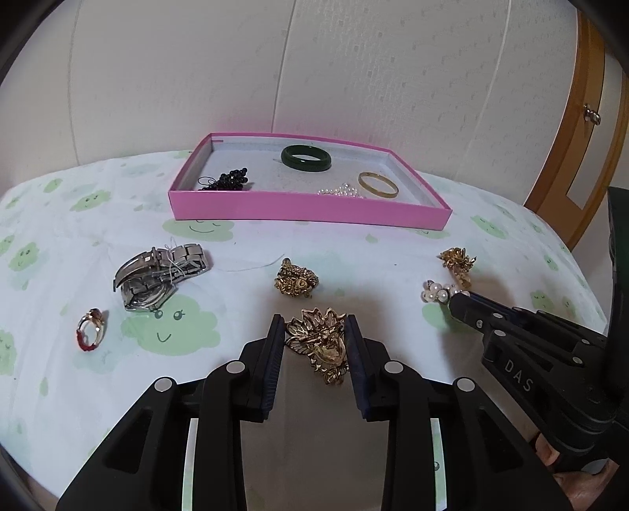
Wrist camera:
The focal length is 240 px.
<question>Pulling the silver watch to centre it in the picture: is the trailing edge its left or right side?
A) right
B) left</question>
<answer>B) left</answer>
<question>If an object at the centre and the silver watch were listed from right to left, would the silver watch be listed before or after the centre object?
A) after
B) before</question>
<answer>A) after</answer>
